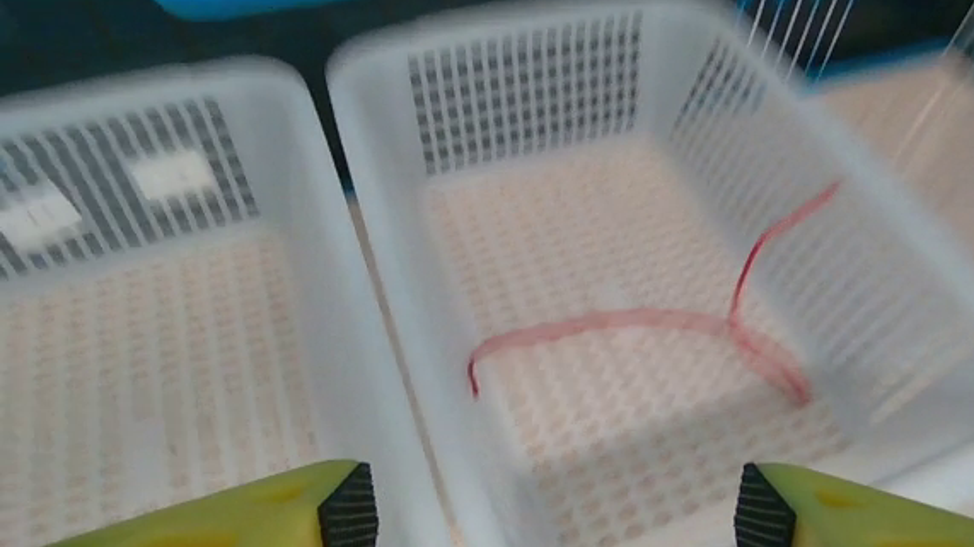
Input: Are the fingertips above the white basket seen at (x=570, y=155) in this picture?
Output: No.
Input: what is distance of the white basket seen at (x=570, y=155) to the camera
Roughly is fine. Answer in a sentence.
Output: From where the picture was taken, the white basket seen at (x=570, y=155) is about 49 cm away.
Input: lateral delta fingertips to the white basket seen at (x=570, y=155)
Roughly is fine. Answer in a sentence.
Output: Lining my fingers up with the white basket seen at (x=570, y=155) takes a sideways move of 1 cm to the right.
